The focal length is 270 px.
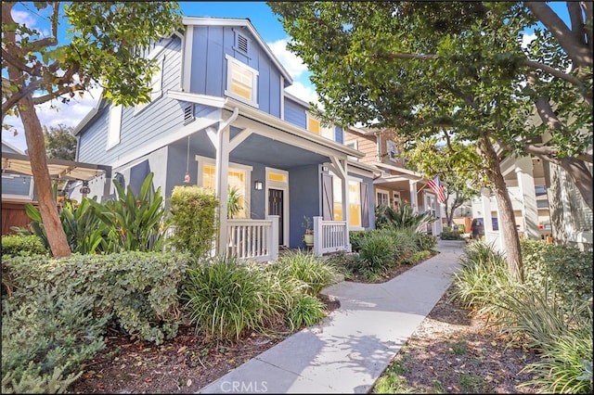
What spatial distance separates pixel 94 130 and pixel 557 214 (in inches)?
567

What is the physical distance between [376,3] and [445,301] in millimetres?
4801

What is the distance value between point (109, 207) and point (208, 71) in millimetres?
4749

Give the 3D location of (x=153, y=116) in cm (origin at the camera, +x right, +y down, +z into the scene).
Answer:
(-382, -216, 716)

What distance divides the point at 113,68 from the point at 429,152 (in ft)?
18.5

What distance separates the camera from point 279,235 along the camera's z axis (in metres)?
9.27

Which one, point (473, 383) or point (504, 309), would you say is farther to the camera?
point (504, 309)

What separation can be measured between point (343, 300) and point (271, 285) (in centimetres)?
142

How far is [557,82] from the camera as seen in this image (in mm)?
3164

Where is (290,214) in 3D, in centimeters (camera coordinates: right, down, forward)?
(-21, 59, 931)

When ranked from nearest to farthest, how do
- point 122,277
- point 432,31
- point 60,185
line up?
point 122,277 → point 432,31 → point 60,185

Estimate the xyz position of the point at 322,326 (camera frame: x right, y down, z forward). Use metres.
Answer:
(0.33, 1.68, 3.49)

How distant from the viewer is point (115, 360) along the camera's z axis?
2.75 meters

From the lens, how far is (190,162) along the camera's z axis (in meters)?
6.75

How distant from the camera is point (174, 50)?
23.4 ft

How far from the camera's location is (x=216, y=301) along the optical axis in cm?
323

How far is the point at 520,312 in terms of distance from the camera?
3.15m

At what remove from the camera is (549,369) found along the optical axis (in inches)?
99.9

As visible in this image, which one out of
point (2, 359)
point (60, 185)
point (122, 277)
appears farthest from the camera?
point (60, 185)

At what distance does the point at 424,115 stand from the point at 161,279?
170 inches

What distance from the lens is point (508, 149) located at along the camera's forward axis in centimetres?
354

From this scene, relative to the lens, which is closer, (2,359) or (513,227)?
(2,359)

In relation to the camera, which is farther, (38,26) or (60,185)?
(60,185)
